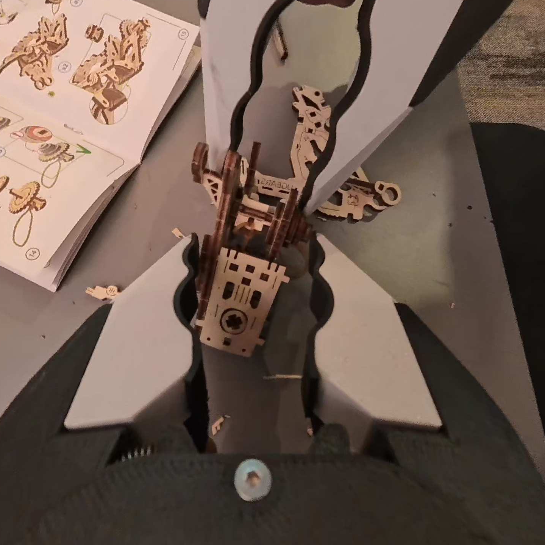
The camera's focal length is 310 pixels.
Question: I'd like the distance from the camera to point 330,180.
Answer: 13.1 centimetres

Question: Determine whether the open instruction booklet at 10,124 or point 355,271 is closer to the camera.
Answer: point 355,271

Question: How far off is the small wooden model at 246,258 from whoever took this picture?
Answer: 13.6 centimetres

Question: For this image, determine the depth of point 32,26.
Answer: 17.8 centimetres

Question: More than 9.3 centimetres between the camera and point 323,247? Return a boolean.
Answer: true

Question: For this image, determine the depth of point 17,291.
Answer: 15.6 centimetres

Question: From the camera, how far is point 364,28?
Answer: 10.3 centimetres

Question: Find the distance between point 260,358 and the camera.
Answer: 16.5 centimetres

